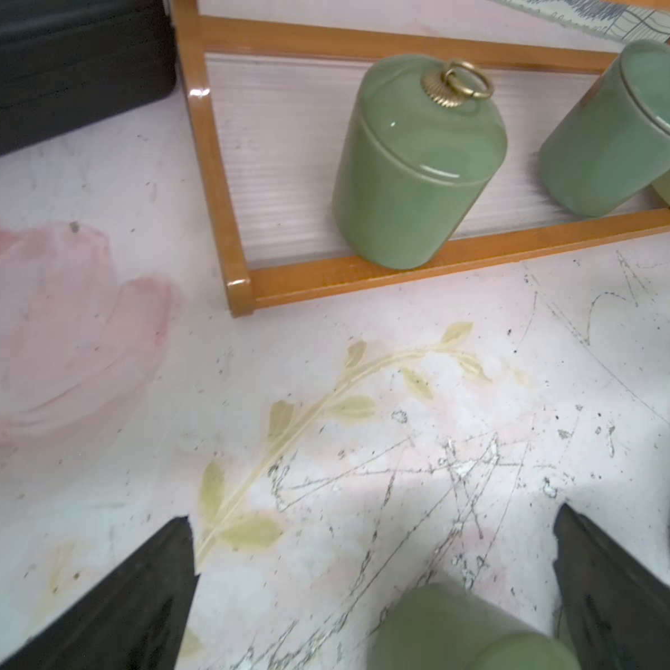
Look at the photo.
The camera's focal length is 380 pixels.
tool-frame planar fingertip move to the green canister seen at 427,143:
1 inch right, 3 inches up
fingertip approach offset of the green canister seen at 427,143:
5 inches
